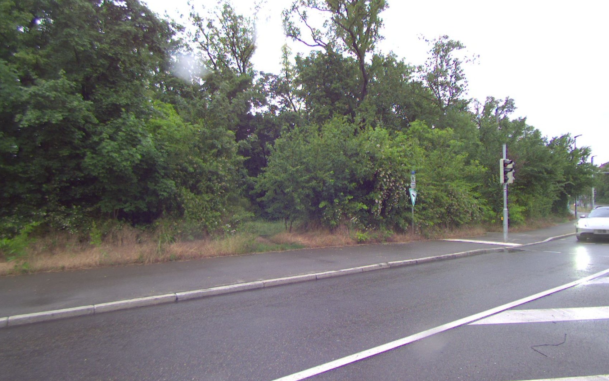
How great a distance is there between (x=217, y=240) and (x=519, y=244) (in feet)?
34.2

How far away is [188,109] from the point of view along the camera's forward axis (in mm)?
12285

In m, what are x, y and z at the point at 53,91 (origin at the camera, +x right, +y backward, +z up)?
(-6.20, -8.62, 2.35)

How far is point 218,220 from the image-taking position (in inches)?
483

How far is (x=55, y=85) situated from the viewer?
351 inches

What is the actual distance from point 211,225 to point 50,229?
15.0 ft

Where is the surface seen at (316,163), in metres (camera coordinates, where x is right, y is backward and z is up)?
(0.46, -13.61, 1.01)

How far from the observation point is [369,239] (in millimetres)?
13531

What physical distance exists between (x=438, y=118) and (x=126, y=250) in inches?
1003

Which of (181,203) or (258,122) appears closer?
(181,203)

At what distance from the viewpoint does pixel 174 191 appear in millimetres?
11707

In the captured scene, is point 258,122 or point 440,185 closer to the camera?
point 440,185

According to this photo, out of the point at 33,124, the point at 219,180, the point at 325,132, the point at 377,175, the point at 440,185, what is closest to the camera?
the point at 33,124

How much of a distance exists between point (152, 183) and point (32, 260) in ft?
12.5

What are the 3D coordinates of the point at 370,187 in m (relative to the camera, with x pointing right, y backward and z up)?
(2.66, -14.35, 0.10)

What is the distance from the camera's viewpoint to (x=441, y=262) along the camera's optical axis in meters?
8.90

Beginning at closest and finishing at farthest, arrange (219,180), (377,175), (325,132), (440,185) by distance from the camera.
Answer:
(219,180)
(377,175)
(325,132)
(440,185)

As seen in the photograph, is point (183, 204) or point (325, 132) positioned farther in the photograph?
point (325, 132)

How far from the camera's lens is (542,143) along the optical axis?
2198cm

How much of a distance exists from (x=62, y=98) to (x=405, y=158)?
11.3 meters

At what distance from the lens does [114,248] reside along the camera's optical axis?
9.52 metres

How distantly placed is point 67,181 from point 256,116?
17.5 meters

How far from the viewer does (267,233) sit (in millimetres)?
14626
